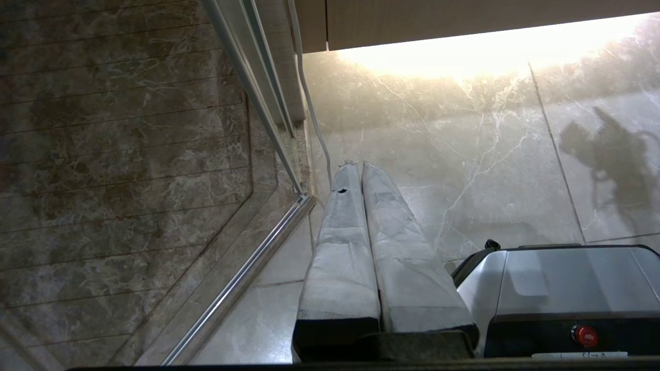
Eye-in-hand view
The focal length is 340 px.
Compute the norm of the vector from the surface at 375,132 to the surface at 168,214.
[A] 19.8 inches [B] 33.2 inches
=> [A] 19.8 inches
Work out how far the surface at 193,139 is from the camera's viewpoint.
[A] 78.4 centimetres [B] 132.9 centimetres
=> [A] 78.4 centimetres
